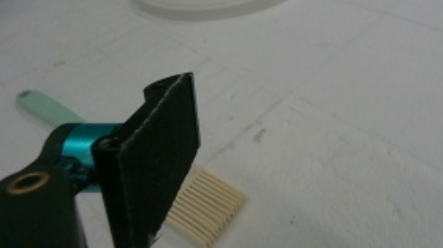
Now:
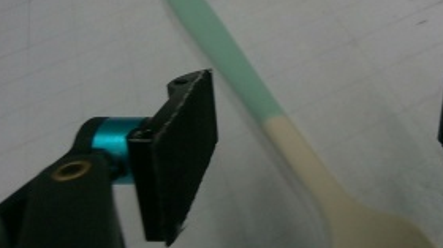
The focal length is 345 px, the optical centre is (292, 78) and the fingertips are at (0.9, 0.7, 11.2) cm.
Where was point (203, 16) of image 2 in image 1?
[51, 107]
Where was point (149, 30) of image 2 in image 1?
[8, 128]
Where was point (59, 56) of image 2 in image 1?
out of view
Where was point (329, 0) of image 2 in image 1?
[141, 76]
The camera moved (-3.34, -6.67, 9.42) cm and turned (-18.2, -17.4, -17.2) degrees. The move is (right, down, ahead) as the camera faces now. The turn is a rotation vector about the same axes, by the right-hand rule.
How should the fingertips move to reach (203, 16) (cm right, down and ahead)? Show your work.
Match in image 1: (51, 107)
Lens distortion: small
Without the rotation = (51, 107) rotated by (18.2, 17.4, 17.2) degrees = (192, -52)
Shift in y = -52 − 16 = -68 px
Pixels from centre = -52 − 78 = -130 px
Depth = (focal length × move down − pixels from centre × move ahead) ÷ shift = (345 × (-6.67) − (-130) × 9.42) ÷ (-68) = (-2301.15 − (-1224.6)) ÷ (-68) = -1076.55 ÷ (-68) = 15.8 cm
Right of the camera = (x − centre x) × depth ÷ focal length = (203 − 292) × 15.8 ÷ 345 = -4.1 cm
Down from the camera = (y − centre y) × depth ÷ focal length = (16 − 78) × 15.8 ÷ 345 = -2.8 cm
From the fingertips = (right, down, depth) − fingertips = (-4.1, -2.8, 15.8) − (0.9, 0.7, 11.2) = (-5.0, -3.5, 4.6) cm
Is that point where the fingertips would close? no
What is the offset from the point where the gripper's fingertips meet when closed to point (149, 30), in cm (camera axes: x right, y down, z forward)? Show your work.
Match in image 1: (8, 128)
Lens distortion: small
Without the rotation = (8, 128) rotated by (18.2, 17.4, 17.2) degrees = (158, -42)
Shift in y = -42 − 30 = -72 px
Pixels from centre = -42 − 78 = -120 px
Depth = (focal length × move down − pixels from centre × move ahead) ÷ shift = (345 × (-6.67) − (-120) × 9.42) ÷ (-72) = (-2301.15 − (-1130.4)) ÷ (-72) = -1170.75 ÷ (-72) = 16.3 cm
Right of the camera = (x − centre x) × depth ÷ focal length = (149 − 292) × 16.3 ÷ 345 = -6.8 cm
Down from the camera = (y − centre y) × depth ÷ focal length = (30 − 78) × 16.3 ÷ 345 = -2.3 cm
From the fingertips = (right, down, depth) − fingertips = (-6.8, -2.3, 16.3) − (0.9, 0.7, 11.2) = (-7.7, -3.0, 5.1) cm
Is that point where the fingertips would close? no
